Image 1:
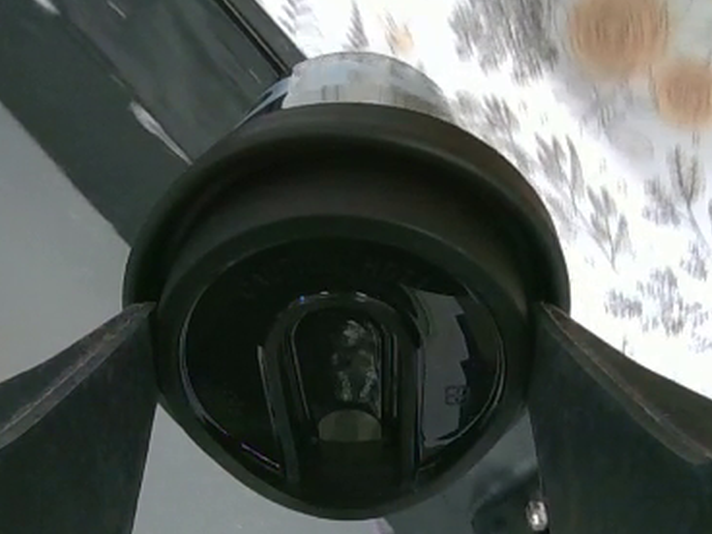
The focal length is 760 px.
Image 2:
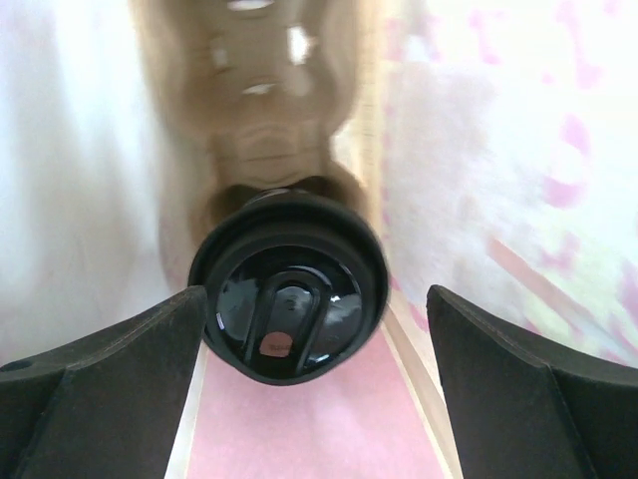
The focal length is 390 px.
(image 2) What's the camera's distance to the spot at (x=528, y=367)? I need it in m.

0.077 metres

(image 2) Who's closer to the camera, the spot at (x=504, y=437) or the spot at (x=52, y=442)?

The spot at (x=52, y=442)

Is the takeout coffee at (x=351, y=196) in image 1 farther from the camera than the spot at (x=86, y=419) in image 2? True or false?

True

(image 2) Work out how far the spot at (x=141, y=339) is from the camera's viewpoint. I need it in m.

0.095 metres

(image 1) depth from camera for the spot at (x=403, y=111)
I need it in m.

0.138 metres

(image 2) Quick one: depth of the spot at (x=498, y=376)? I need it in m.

0.090 metres

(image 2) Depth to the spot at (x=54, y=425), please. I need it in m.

0.065 metres

